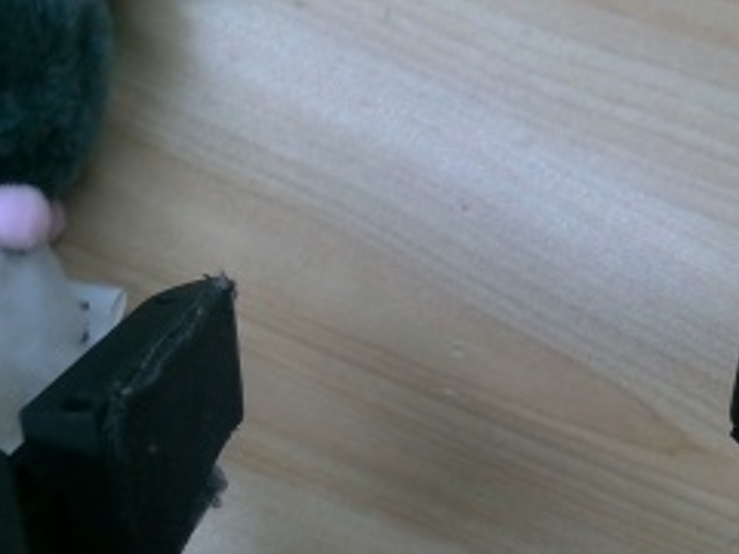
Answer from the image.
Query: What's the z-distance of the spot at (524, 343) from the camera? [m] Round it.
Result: Roughly 0.15 metres.
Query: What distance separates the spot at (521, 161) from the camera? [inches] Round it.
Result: Roughly 6 inches.
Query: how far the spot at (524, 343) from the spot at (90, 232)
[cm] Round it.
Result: Looks like 9 centimetres.
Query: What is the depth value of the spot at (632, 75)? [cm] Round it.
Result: Its depth is about 16 centimetres.
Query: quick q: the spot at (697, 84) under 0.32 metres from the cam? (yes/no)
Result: Yes
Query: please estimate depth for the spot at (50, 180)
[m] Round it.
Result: It's 0.12 metres away.
